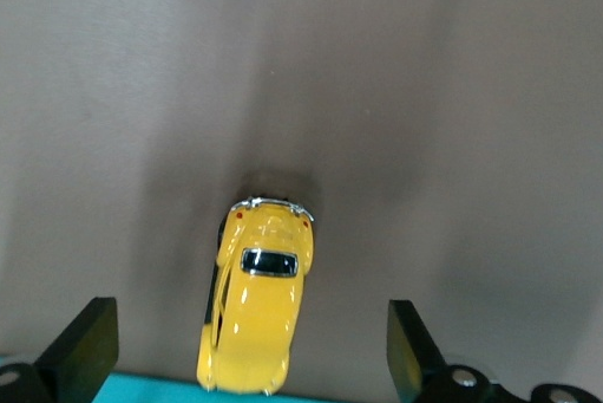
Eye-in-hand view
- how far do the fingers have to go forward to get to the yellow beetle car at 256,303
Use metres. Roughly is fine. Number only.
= 0.03
